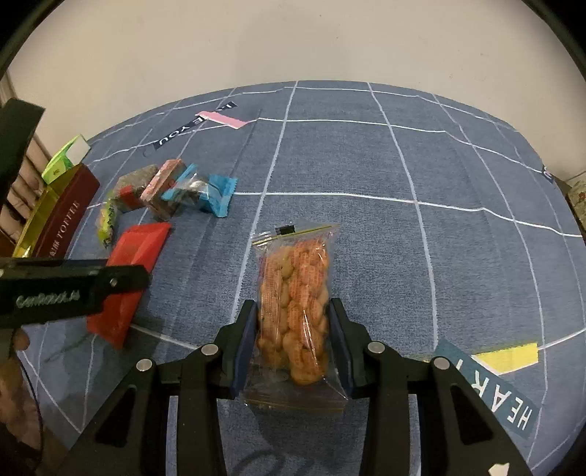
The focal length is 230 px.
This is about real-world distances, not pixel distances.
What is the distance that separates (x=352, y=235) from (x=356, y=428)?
12.5cm

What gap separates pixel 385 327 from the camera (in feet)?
0.39

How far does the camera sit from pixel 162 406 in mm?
54

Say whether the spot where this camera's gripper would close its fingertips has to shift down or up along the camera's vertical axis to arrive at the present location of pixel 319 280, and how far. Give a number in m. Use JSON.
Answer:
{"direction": "up", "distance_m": 0.021}

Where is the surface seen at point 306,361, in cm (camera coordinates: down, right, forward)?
(5.0, 0.6, 9.1)

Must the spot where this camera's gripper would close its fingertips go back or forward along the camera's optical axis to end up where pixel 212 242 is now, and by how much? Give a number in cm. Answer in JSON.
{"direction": "forward", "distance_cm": 3.4}

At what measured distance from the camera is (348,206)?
167mm

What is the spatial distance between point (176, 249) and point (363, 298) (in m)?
0.14

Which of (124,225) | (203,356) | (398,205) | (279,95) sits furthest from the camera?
(279,95)

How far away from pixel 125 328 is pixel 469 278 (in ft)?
0.82

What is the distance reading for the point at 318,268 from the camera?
112 mm

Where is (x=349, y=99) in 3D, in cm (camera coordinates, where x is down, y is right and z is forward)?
(-21.8, 8.3, 27.0)

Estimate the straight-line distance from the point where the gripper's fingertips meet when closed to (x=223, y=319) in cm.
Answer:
4.6

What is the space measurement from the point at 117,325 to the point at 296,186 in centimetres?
17.8

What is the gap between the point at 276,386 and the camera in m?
0.10

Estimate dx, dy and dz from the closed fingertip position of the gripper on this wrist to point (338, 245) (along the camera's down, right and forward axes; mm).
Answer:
(-39, 30, 22)

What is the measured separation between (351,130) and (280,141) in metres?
0.08

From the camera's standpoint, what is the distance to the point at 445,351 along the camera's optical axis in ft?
0.34

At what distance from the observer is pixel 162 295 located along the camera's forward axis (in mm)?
145

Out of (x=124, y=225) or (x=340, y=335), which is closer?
(x=340, y=335)

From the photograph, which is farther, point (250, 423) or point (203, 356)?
point (250, 423)

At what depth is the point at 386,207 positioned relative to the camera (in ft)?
0.54

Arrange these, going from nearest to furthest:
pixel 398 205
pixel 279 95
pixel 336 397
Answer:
1. pixel 336 397
2. pixel 398 205
3. pixel 279 95

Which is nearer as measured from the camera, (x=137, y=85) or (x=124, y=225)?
(x=124, y=225)

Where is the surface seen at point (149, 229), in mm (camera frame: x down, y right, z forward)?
(-16, -121, 163)

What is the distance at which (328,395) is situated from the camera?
3.61 inches

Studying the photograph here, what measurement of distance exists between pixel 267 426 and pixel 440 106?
46.0 cm
